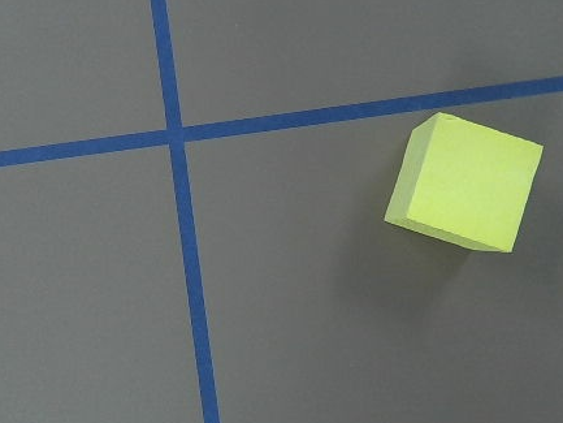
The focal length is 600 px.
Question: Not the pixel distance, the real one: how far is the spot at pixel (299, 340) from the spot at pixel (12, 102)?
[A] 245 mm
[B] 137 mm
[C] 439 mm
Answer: [A]

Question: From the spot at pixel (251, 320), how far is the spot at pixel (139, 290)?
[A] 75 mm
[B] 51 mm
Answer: [A]

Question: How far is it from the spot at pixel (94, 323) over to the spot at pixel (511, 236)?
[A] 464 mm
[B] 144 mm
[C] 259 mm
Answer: [C]

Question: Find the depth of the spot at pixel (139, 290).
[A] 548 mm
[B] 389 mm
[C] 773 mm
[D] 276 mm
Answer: [B]

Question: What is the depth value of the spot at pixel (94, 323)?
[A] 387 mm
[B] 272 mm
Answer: [A]

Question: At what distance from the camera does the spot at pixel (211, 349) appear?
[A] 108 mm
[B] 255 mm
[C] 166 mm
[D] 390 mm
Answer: [D]

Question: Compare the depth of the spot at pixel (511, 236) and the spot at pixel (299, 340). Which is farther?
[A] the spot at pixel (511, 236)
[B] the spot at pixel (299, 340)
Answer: [B]

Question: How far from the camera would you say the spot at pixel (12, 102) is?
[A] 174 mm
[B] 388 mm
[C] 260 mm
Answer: [B]

